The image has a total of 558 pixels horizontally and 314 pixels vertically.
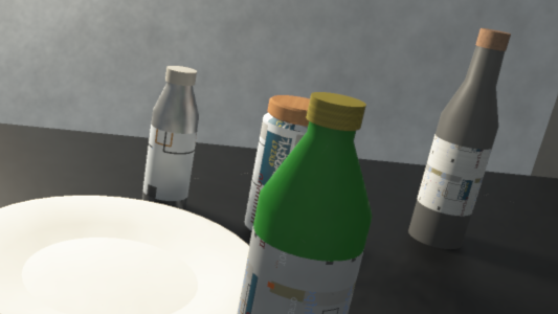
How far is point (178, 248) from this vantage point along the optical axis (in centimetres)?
59.1

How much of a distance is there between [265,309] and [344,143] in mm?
102

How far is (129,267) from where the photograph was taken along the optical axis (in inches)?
21.46

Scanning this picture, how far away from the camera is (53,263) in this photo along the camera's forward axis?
0.527 m

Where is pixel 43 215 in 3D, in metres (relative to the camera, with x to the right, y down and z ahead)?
(-0.212, 0.052, 0.582)

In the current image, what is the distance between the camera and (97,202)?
621 millimetres

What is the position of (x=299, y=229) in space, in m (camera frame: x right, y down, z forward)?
(0.011, 0.038, 0.348)

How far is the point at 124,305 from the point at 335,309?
0.192 meters

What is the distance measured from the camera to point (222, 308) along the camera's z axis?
487 mm

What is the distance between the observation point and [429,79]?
1177mm

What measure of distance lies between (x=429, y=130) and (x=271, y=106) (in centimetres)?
63.8

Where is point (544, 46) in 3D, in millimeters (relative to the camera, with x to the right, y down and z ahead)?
(468, -193, 1214)

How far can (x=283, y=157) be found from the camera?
629 millimetres

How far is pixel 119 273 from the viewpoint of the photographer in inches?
20.93

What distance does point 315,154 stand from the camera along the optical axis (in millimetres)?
354
